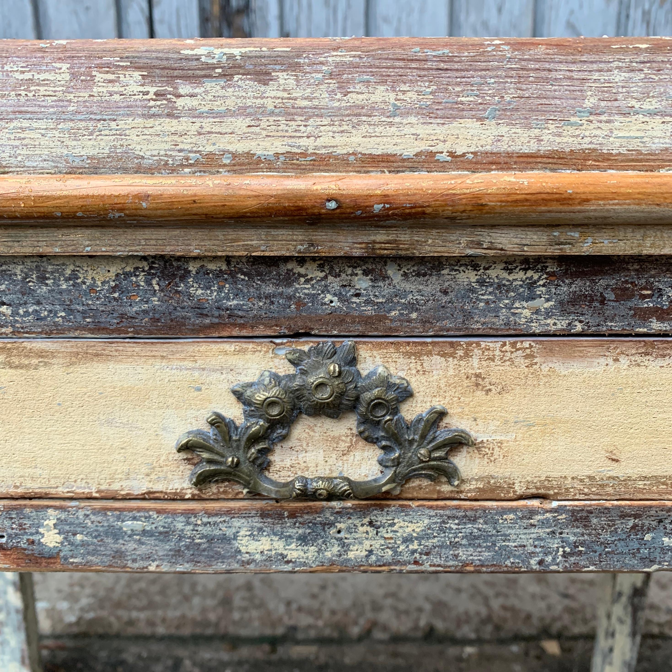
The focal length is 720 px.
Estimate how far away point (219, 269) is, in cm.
27.3
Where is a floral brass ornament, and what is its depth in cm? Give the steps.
Location: (329, 399)
Endpoints: (177, 441), (466, 431)
Size in the image = √((466 - 177)² + (441 - 431)²) = 289 px
Physical size ≈ 11.3 cm
Depth = focal length × physical size / size in the image = 720 × 11.3 / 289 = 28.2 cm
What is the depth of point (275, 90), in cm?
27.6
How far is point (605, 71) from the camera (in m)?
0.277
